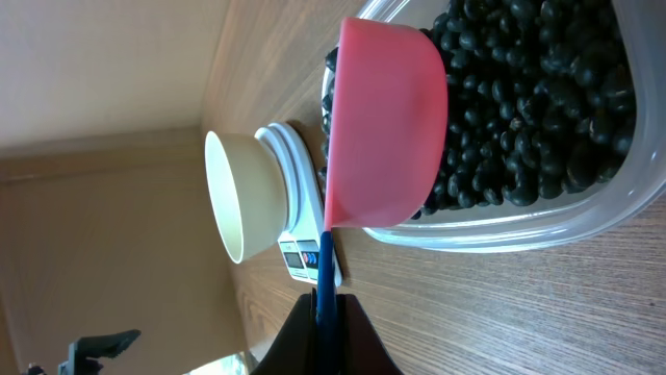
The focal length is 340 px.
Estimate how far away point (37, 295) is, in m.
0.92
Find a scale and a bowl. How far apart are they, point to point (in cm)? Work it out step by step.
Scale: at (278, 136), depth ≈ 40.8 cm
Bowl: at (244, 172), depth ≈ 35.9 cm
Offset in the image plane ≈ 5.3 cm
Depth offset = 40.8 - 35.9 = 4.9 cm
Straight-line distance = √(offset in the image plane² + depth offset²) = √(5.3² + 4.9²) = 7.2 cm
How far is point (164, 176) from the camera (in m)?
1.09
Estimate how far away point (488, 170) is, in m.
0.15
